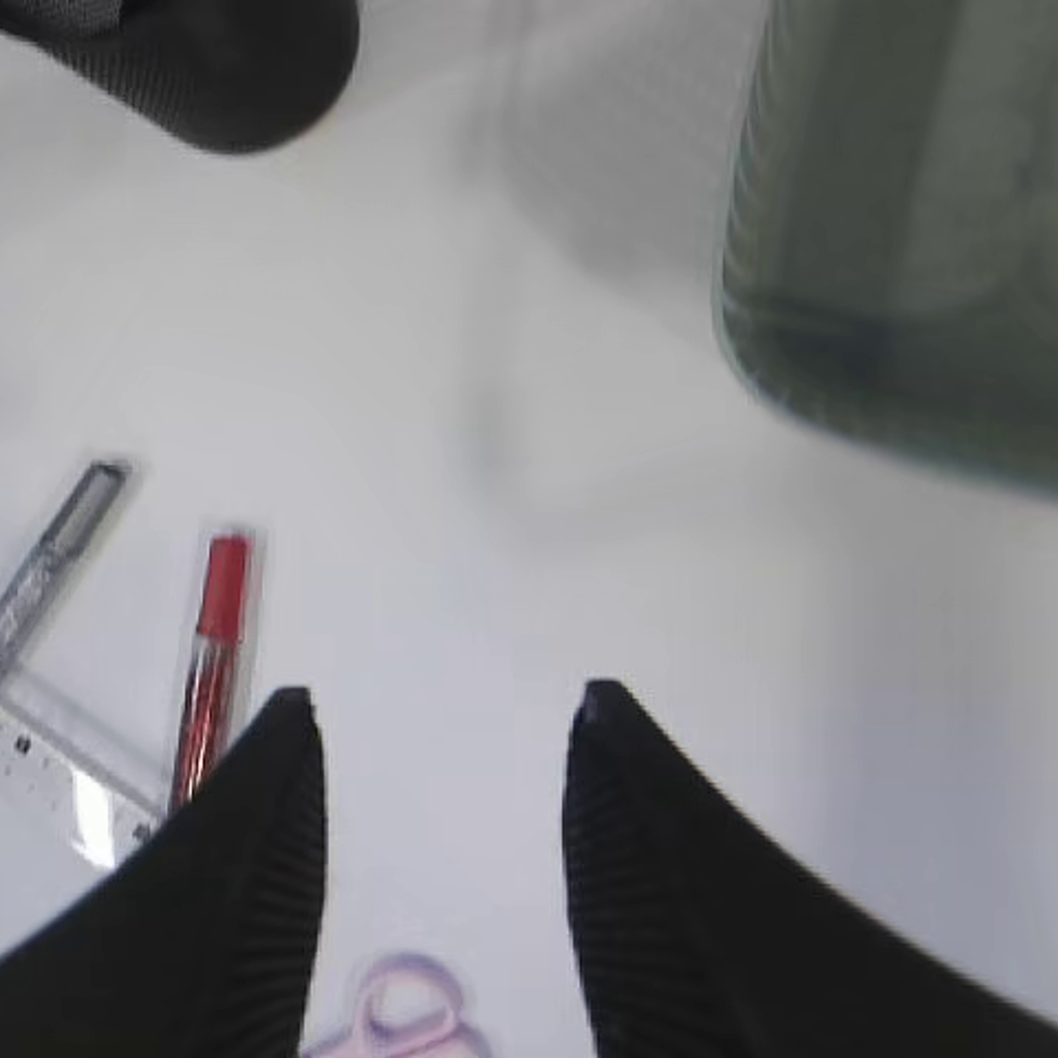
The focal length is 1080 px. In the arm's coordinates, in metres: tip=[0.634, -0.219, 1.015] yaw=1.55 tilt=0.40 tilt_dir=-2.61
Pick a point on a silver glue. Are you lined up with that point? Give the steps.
Silver glue: pixel (38, 607)
Where the gripper would land: (576, 509)
Gap right in the picture ≈ -0.179 m
Gap up in the picture ≈ -0.036 m
Picture right, in the arm's axes = (cos(yaw), sin(yaw)) = (cos(1.55), sin(1.55)) = (0.021, 1.000)
Picture up, in the arm's axes = (-sin(yaw), cos(yaw)) = (-1.000, 0.021)
Move = gap right * picture right + gap up * picture up = -0.179 * (0.021, 1.000) + (-0.036) * (-1.000, 0.021) = (0.032, -0.180) m
Target = tip + move = (0.634, -0.219) + (0.032, -0.180) = (0.666, -0.399) m
Distance to move = sqrt(0.032^2 + (-0.180)^2) = 0.183 m
Lined up (within 0.02 m)? 0.183 >= 0.02, so no
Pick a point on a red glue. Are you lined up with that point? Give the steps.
Red glue: pixel (210, 664)
Where the gripper would land: (576, 509)
Gap right in the picture ≈ -0.117 m
Gap up in the picture ≈ -0.051 m
Picture right, in the arm's axes = (cos(yaw), sin(yaw)) = (cos(1.55), sin(1.55)) = (0.021, 1.000)
Picture up, in the arm's axes = (-sin(yaw), cos(yaw)) = (-1.000, 0.021)
Move = gap right * picture right + gap up * picture up = -0.117 * (0.021, 1.000) + (-0.051) * (-1.000, 0.021) = (0.049, -0.118) m
Target = tip + move = (0.634, -0.219) + (0.049, -0.118) = (0.683, -0.337) m
Distance to move = sqrt(0.049^2 + (-0.118)^2) = 0.128 m
Lined up (within 0.02 m)? 0.128 >= 0.02, so no
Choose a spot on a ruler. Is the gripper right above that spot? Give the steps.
Ruler: pixel (23, 739)
Where the gripper would land: (576, 509)
Gap right in the picture ≈ -0.188 m
Gap up in the picture ≈ -0.082 m
Picture right, in the arm's axes = (cos(yaw), sin(yaw)) = (cos(1.55), sin(1.55)) = (0.021, 1.000)
Picture up, in the arm's axes = (-sin(yaw), cos(yaw)) = (-1.000, 0.021)
Move = gap right * picture right + gap up * picture up = -0.188 * (0.021, 1.000) + (-0.082) * (-1.000, 0.021) = (0.078, -0.190) m
Target = tip + move = (0.634, -0.219) + (0.078, -0.190) = (0.712, -0.409) m
Distance to move = sqrt(0.078^2 + (-0.190)^2) = 0.205 m
Lined up (within 0.02 m)? 0.205 >= 0.02, so no
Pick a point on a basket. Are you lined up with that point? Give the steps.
Basket: pixel (951, 221)
Where the gripper would land: (576, 509)
Gap right in the picture ≈ 0.105 m
Gap up in the picture ≈ 0.084 m
Picture right, in the arm's axes = (cos(yaw), sin(yaw)) = (cos(1.55), sin(1.55)) = (0.021, 1.000)
Picture up, in the arm's axes = (-sin(yaw), cos(yaw)) = (-1.000, 0.021)
Move = gap right * picture right + gap up * picture up = 0.105 * (0.021, 1.000) + 0.084 * (-1.000, 0.021) = (-0.082, 0.107) m
Target = tip + move = (0.634, -0.219) + (-0.082, 0.107) = (0.552, -0.112) m
Distance to move = sqrt((-0.082)^2 + 0.107^2) = 0.135 m
Lined up (within 0.02 m)? 0.135 >= 0.02, so no
